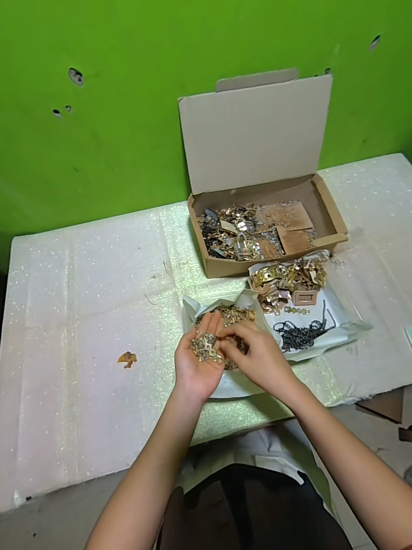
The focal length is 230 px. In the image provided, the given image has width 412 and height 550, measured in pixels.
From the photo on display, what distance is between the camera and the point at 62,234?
65.3 centimetres

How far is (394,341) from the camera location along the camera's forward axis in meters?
0.512

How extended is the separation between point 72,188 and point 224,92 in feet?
1.378

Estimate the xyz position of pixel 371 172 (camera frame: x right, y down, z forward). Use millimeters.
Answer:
(495, -304, 694)

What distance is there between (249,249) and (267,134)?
0.260 m

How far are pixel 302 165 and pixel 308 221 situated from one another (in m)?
0.143

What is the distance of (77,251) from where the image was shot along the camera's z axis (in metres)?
0.641

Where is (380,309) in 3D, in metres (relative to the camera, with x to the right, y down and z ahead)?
(0.405, 0.081, 0.540)

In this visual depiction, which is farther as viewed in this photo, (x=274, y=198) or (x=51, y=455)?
(x=274, y=198)

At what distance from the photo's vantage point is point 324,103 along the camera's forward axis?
48.4 cm

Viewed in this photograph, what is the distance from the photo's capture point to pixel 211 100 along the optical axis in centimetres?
45.9

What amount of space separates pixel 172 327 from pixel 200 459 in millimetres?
271

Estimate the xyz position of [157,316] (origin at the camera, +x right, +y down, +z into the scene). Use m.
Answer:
(-0.117, 0.101, 0.565)

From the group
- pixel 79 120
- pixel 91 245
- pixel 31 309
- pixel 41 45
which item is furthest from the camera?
pixel 91 245

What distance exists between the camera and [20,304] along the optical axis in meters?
0.576

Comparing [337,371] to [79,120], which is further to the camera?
[337,371]

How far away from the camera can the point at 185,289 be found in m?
0.587

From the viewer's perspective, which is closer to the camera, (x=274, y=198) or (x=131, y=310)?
(x=131, y=310)

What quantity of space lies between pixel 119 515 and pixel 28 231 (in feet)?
2.280

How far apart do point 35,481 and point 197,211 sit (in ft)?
2.203

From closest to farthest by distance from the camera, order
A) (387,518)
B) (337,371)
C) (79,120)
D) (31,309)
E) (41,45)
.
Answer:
1. (387,518)
2. (41,45)
3. (79,120)
4. (337,371)
5. (31,309)

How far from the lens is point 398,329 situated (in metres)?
0.520

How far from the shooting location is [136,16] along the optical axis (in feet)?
1.192
